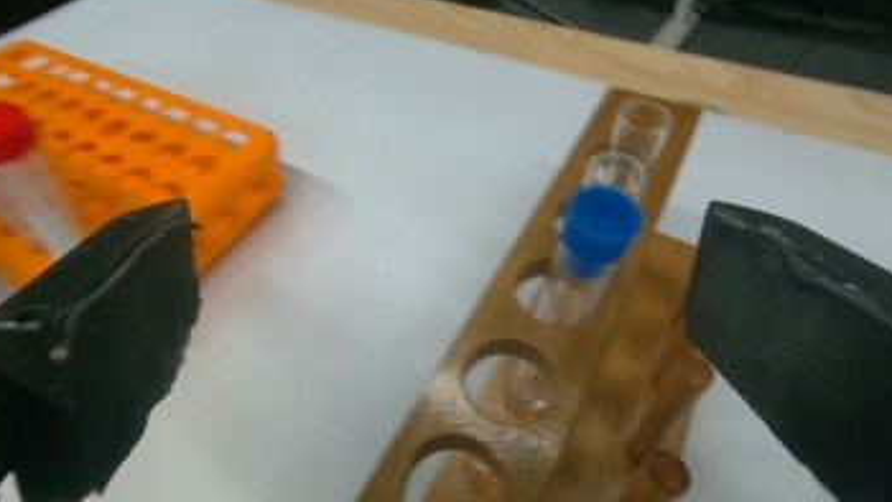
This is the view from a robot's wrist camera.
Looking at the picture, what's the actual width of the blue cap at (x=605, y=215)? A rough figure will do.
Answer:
15 mm or so.
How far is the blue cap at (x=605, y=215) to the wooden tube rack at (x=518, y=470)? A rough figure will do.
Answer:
Around 59 mm.
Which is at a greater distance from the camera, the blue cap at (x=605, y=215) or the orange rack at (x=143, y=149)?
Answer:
The more distant is the orange rack.
